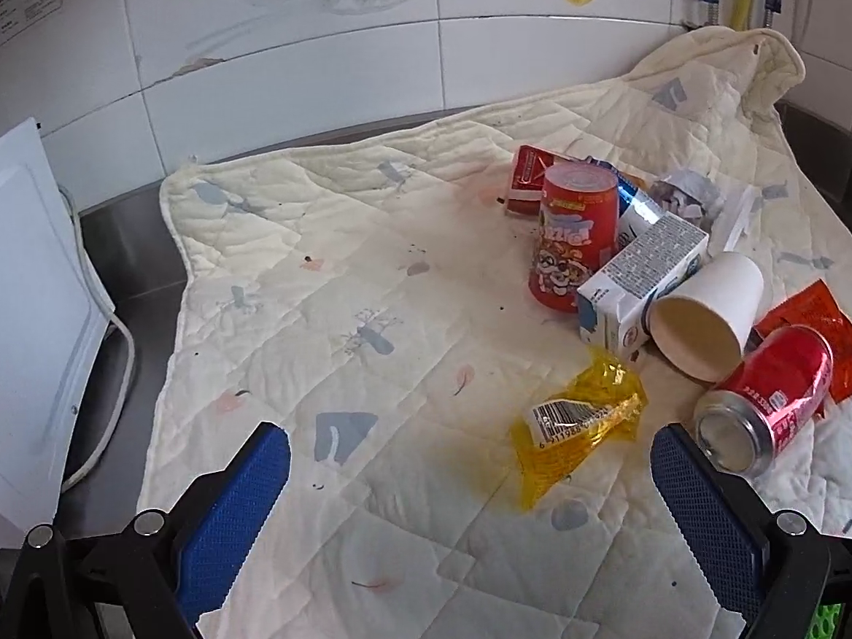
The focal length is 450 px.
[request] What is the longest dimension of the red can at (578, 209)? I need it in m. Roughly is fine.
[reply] 0.12 m or so.
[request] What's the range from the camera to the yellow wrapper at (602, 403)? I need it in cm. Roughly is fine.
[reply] Estimated at 25 cm.
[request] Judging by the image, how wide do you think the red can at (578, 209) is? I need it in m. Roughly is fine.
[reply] The red can at (578, 209): about 0.06 m.
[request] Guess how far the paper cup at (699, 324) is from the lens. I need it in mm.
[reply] Looks like 276 mm.
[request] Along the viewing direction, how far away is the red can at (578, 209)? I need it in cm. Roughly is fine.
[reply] The red can at (578, 209) sits about 31 cm away.
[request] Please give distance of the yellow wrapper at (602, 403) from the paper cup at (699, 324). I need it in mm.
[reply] Straight line: 94 mm.
